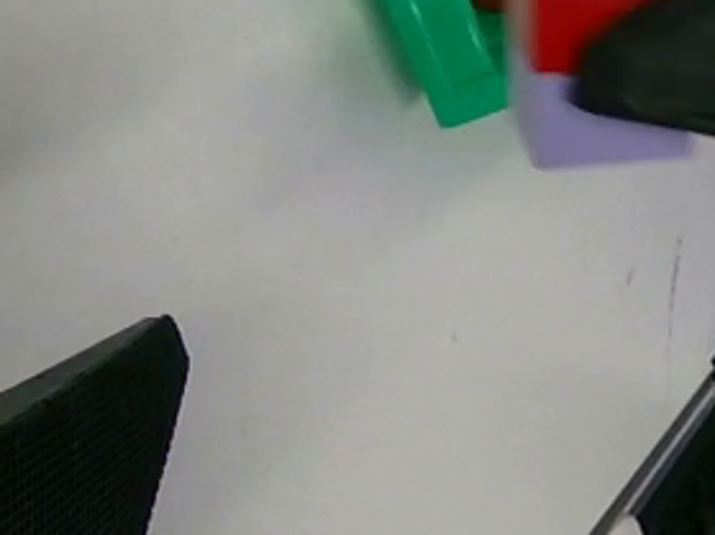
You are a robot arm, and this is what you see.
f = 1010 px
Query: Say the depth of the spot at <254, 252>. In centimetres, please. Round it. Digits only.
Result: 36
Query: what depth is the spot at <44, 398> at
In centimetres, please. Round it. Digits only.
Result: 12
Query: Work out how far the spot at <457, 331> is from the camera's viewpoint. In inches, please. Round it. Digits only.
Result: 17
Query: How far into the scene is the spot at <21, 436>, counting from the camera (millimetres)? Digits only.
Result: 107
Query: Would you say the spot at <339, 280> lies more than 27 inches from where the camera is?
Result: No
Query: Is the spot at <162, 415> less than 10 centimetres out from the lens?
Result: No
